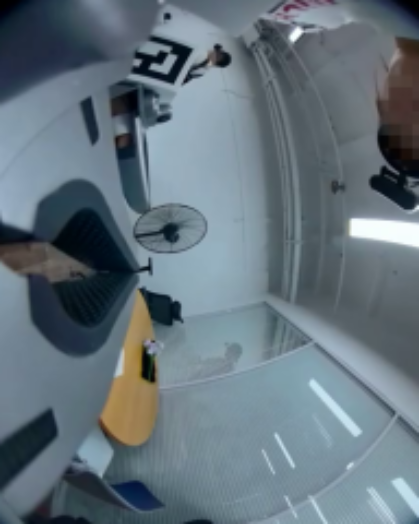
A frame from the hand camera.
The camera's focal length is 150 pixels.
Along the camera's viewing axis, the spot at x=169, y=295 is 2.0 metres out.
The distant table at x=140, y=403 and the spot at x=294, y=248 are 2.4 metres apart.
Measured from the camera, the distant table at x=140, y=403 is 0.6 metres away.
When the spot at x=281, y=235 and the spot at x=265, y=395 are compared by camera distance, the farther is the spot at x=281, y=235.
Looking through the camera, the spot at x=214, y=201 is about 2.1 metres away.
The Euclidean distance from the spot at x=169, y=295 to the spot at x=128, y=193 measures 2.0 metres.
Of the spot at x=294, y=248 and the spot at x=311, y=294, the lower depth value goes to the spot at x=294, y=248.
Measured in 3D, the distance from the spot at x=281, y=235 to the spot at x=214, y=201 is 1.4 metres.
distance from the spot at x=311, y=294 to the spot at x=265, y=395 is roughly 2.2 metres
